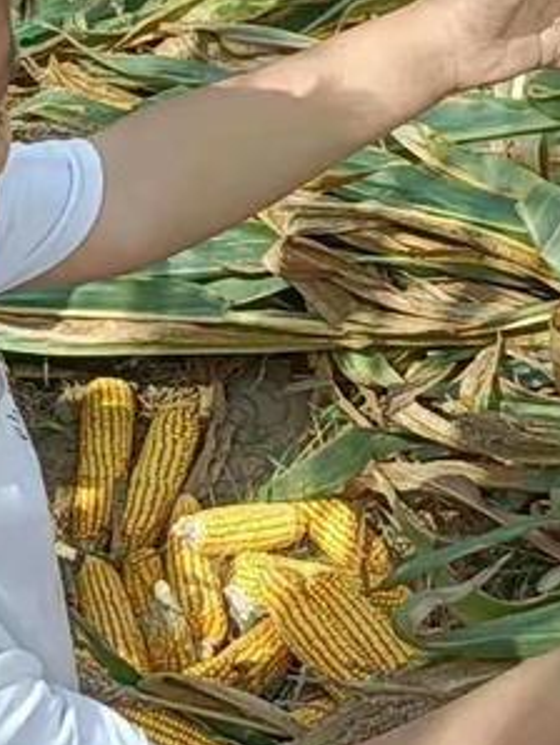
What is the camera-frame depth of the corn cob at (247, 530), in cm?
200.4
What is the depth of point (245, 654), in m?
1.910
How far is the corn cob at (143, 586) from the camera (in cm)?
202.5
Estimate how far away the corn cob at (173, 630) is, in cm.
196.0
